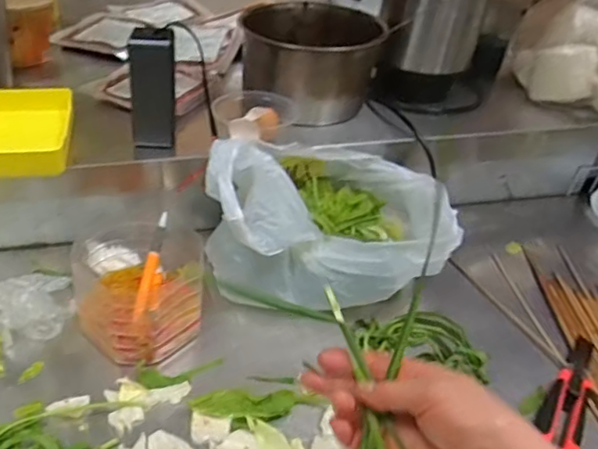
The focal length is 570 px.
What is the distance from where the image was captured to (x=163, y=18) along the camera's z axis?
1.094 m

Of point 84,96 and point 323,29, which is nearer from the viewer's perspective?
point 84,96

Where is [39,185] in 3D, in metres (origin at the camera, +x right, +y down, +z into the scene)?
(-0.373, -0.057, 0.770)

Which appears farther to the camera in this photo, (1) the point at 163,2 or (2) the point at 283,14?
(1) the point at 163,2

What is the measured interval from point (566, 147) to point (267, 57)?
508mm

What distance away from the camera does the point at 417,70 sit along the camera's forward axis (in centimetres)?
90.2

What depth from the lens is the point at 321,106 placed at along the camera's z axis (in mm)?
813

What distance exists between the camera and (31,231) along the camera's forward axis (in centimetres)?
72.3

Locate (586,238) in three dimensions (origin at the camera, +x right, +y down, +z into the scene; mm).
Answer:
(451, 26, 1012)

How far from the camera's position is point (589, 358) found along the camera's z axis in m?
0.700

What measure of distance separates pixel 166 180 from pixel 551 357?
530 millimetres

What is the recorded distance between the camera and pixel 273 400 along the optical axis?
559 mm

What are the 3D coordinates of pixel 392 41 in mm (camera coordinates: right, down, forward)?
(128, -266, 894)

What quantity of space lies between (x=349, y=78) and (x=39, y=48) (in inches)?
20.13

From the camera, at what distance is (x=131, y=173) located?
2.689ft

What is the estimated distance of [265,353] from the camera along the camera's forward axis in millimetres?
691

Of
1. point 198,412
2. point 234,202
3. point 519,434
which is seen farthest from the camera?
point 234,202

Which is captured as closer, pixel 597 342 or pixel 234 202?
pixel 234 202

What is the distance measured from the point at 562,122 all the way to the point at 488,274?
306 millimetres

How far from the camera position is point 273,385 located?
1.921 ft

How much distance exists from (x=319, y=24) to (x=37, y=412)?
0.670 m

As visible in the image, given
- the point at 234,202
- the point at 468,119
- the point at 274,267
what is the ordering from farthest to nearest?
1. the point at 468,119
2. the point at 274,267
3. the point at 234,202

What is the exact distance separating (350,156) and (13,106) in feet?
1.453
